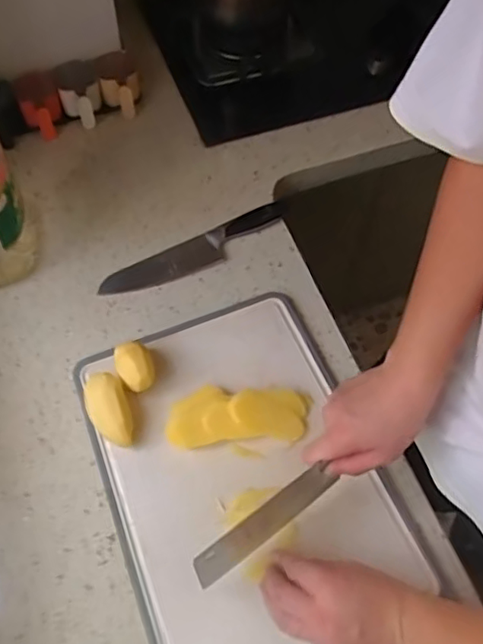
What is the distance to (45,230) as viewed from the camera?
2.705ft

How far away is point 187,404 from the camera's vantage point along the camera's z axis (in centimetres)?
69.1

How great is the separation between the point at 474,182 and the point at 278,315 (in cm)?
33.4

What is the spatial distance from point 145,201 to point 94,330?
228mm

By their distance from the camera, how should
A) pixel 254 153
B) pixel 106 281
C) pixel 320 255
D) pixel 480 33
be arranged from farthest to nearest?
1. pixel 320 255
2. pixel 254 153
3. pixel 106 281
4. pixel 480 33

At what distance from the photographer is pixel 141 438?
0.683 m

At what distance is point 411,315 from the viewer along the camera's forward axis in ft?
1.841

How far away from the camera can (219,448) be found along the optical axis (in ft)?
2.250

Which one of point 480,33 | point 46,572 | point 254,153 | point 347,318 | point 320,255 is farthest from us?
point 347,318

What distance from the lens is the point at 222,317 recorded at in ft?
2.531

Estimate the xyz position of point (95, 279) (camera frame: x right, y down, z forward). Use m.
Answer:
(-0.200, -0.059, 0.802)

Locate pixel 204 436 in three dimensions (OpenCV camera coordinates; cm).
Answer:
(-4.2, 12.4, 68.1)

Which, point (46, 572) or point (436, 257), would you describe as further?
point (46, 572)

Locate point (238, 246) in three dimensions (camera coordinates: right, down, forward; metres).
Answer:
(-0.005, -0.107, 0.831)

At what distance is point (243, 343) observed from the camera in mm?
744

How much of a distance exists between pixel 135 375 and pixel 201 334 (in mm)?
110

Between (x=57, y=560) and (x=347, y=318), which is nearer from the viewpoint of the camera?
(x=57, y=560)

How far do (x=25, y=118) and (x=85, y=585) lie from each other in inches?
26.27

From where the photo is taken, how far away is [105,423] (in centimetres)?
66.8

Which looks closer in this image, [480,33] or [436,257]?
[480,33]

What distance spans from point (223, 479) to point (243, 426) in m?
0.059

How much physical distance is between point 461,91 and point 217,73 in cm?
66.2

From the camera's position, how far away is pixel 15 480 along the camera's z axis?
67.4 centimetres
